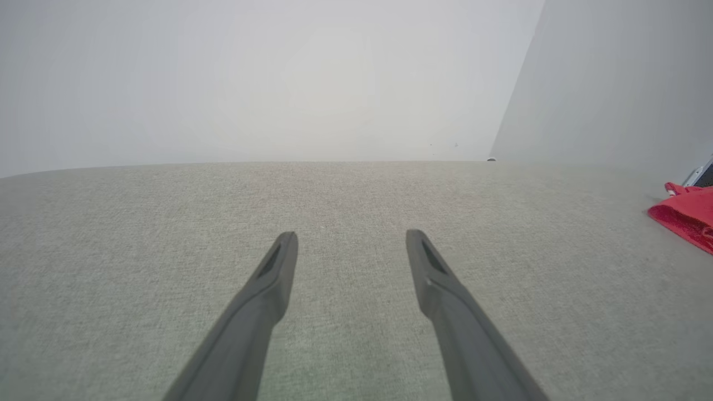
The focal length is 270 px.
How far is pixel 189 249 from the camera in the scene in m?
0.211

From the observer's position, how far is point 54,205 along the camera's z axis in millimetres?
255

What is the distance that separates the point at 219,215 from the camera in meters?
0.251

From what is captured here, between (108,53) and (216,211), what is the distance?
0.383 metres

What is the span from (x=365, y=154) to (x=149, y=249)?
45.8cm

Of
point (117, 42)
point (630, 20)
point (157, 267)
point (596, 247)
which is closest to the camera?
point (157, 267)

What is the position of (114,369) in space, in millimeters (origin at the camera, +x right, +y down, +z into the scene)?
(-129, 97, 136)

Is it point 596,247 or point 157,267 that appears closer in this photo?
point 157,267

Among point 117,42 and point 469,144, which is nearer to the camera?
point 117,42

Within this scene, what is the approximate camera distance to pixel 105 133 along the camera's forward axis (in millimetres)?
462

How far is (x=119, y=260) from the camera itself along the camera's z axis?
198 mm

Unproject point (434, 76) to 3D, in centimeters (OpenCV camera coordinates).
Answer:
(16.3, -23.3, 55.6)

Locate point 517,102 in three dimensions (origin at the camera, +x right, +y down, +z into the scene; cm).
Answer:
(37.4, -20.1, 61.6)

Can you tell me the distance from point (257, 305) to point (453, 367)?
50 mm

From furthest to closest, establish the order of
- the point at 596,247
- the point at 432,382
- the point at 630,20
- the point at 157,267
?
1. the point at 630,20
2. the point at 596,247
3. the point at 157,267
4. the point at 432,382

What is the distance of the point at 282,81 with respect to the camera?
49.4cm

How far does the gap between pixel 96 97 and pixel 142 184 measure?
0.916 feet

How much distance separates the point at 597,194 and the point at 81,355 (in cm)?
51.6

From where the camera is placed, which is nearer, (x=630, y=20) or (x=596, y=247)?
(x=596, y=247)

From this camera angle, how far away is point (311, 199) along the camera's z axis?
28.1 centimetres

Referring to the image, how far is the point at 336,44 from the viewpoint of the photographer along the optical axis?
0.485m

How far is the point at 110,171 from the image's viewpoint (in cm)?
32.5

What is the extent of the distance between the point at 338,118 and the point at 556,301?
46.4cm
